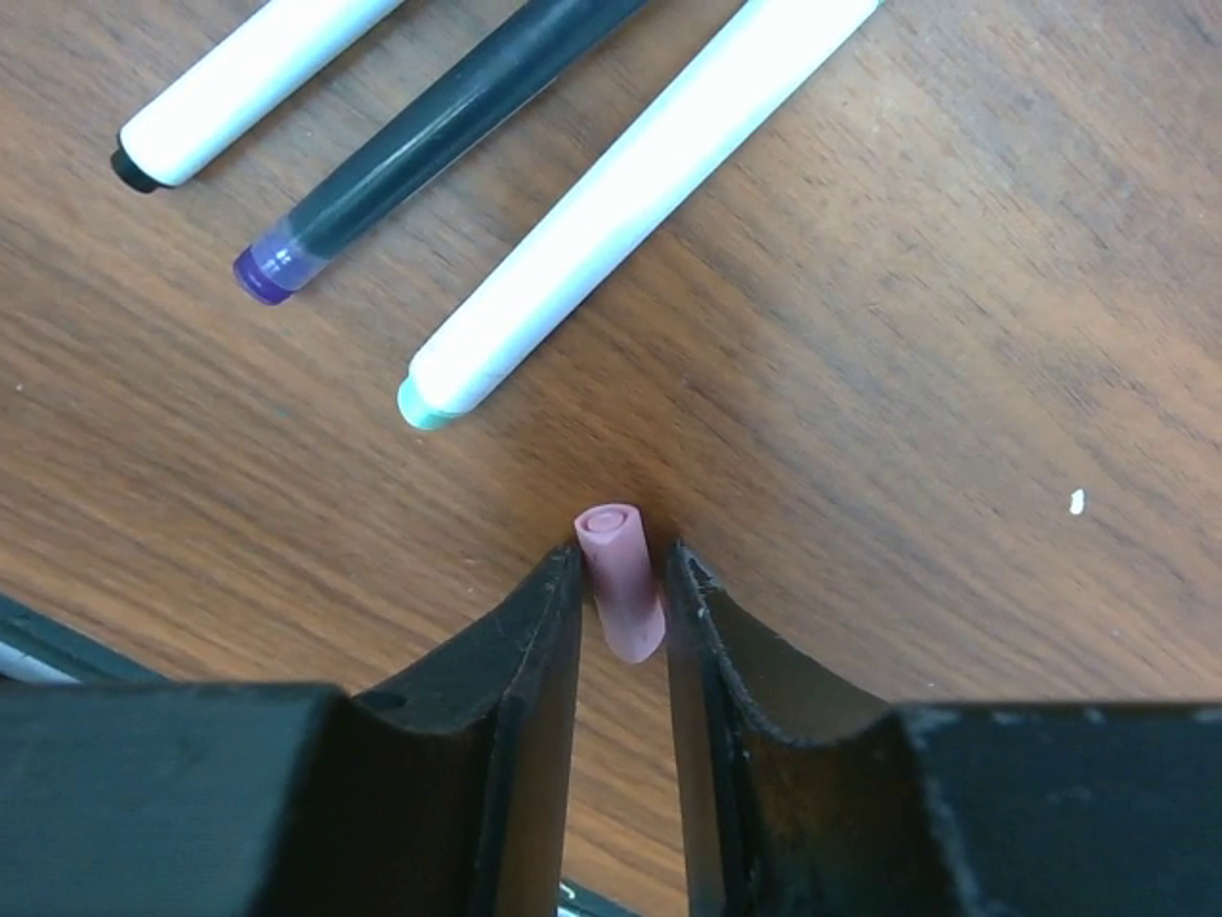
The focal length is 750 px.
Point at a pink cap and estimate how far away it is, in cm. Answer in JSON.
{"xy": [608, 530], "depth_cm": 13.9}
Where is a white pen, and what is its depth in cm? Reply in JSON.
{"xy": [774, 42], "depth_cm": 10.0}
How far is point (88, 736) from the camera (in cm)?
3.3
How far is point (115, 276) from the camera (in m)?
0.126
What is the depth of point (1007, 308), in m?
0.124
